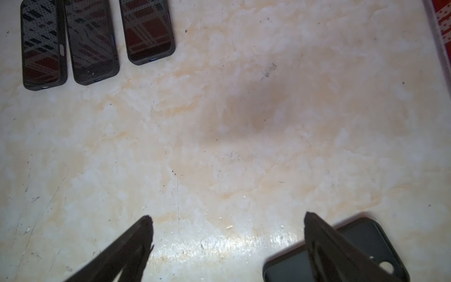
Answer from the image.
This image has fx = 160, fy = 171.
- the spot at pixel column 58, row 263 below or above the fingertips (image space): Below.
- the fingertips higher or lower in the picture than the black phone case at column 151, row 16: Lower.
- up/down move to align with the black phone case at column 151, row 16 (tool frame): Up by 0.13 m.
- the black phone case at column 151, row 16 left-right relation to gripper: Left.
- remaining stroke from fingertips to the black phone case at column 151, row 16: 0.23 m.
